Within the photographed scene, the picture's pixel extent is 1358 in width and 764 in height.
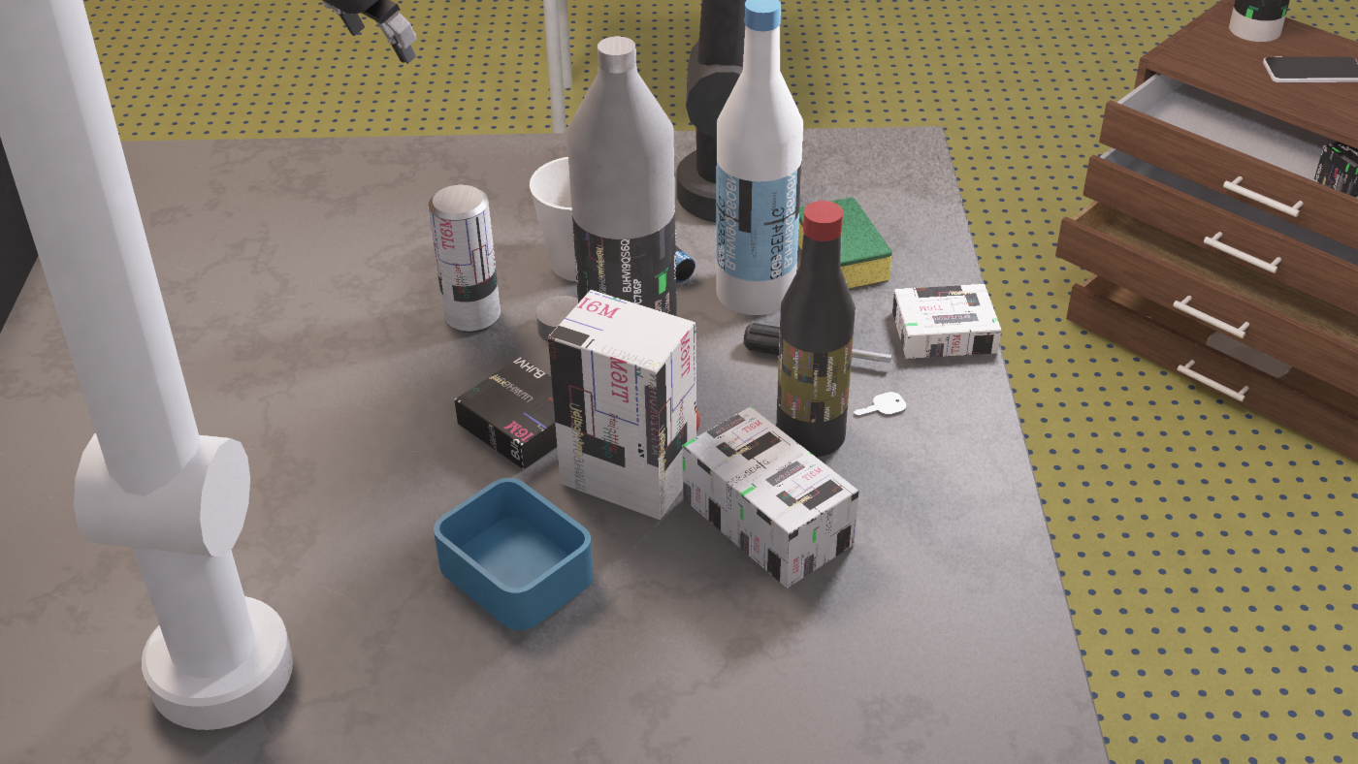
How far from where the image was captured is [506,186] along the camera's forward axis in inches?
65.29

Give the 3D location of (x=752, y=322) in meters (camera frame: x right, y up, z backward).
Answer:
(0.068, 0.056, -1.482)

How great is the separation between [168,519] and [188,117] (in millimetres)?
2734

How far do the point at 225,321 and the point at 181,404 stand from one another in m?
0.519

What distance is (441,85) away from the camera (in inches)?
143.12

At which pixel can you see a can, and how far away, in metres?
[465, 257], 1.415 metres

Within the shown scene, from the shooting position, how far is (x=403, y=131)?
3489mm

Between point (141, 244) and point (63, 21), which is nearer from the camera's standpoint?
point (63, 21)

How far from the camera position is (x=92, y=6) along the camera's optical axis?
155.44 inches

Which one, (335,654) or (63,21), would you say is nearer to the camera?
(63,21)

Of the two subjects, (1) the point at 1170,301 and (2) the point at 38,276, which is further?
(1) the point at 1170,301

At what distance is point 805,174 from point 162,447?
85.8cm

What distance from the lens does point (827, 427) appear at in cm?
132.4

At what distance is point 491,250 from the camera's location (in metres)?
1.434

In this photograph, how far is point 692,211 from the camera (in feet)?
5.273

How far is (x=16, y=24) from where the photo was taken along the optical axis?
0.803 metres

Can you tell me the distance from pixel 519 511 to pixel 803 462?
23.4cm

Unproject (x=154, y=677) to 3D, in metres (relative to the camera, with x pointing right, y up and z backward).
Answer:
(-0.374, -0.210, -1.130)
